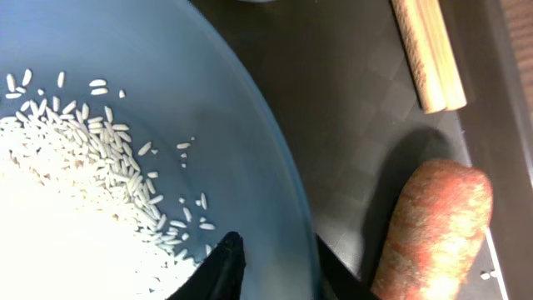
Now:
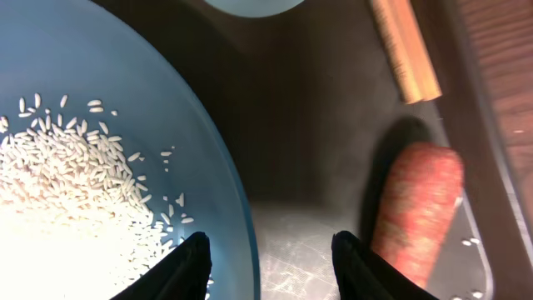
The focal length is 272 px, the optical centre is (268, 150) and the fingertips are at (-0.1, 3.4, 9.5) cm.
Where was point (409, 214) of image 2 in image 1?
[426, 247]
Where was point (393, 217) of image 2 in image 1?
[406, 249]
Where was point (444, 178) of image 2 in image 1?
[471, 207]
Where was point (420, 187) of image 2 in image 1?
[442, 216]
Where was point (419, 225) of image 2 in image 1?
[438, 262]
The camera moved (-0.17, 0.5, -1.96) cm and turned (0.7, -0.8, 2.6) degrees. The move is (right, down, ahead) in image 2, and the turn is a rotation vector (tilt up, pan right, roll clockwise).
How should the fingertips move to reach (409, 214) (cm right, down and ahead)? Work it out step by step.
In image 1: (426, 247)
Lens distortion: small
With the camera's turn undone = (426, 247) rotated by (-0.7, 0.8, -2.6) degrees = (436, 244)
Shift in y = 244 - 214 = 30 px
Pixels from centre = 244 - 150 = 94 px
Depth = (focal length * move down - pixels from centre * move ahead) / shift = (272 * 0.5 - 94 * (-1.96)) / 30 = (136 - (-184.24)) / 30 = 320.24 / 30 = 10.7 cm
Right of the camera = (x - centre x) * depth / focal length = (409 - 268) * 10.7 / 272 = 5.5 cm
Down from the camera = (y - centre y) * depth / focal length = (214 - 150) * 10.7 / 272 = 2.5 cm
From the fingertips = (right, down, depth) - fingertips = (5.5, 2.5, 10.7) - (-0.1, 3.4, 9.5) = (5.6, -0.9, 1.2) cm
Would the fingertips close on that exact spot? no
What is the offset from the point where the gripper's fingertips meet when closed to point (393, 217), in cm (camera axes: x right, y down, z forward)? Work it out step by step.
In image 1: (406, 249)
Lens distortion: small
With the camera's turn undone = (406, 249) rotated by (-0.7, 0.8, -2.6) degrees = (416, 247)
Shift in y = 247 - 217 = 30 px
Pixels from centre = 247 - 150 = 97 px
Depth = (focal length * move down - pixels from centre * move ahead) / shift = (272 * 0.5 - 97 * (-1.96)) / 30 = (136 - (-190.12)) / 30 = 326.12 / 30 = 10.9 cm
Right of the camera = (x - centre x) * depth / focal length = (393 - 268) * 10.9 / 272 = 5.0 cm
Down from the camera = (y - centre y) * depth / focal length = (217 - 150) * 10.9 / 272 = 2.7 cm
From the fingertips = (right, down, depth) - fingertips = (5.0, 2.7, 10.9) - (-0.1, 3.4, 9.5) = (5.1, -0.7, 1.4) cm
Would the fingertips close on that exact spot? no
